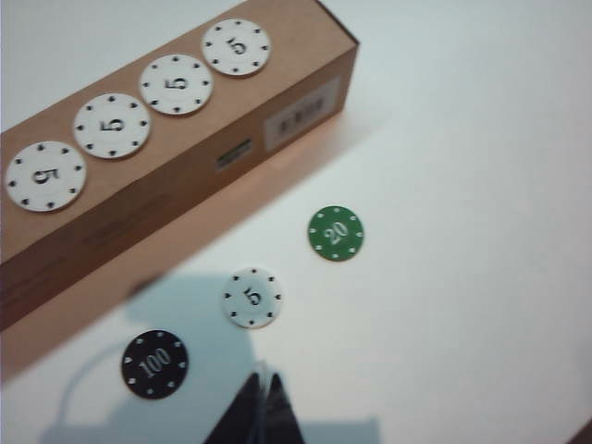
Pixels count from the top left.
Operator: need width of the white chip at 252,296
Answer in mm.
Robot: 38 mm
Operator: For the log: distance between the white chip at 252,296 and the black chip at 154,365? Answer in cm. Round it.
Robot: 7 cm
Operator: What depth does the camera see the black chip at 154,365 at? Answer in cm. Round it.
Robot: 25 cm
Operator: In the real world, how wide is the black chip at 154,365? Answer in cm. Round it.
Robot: 4 cm
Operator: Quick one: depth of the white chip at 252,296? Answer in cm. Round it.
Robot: 27 cm
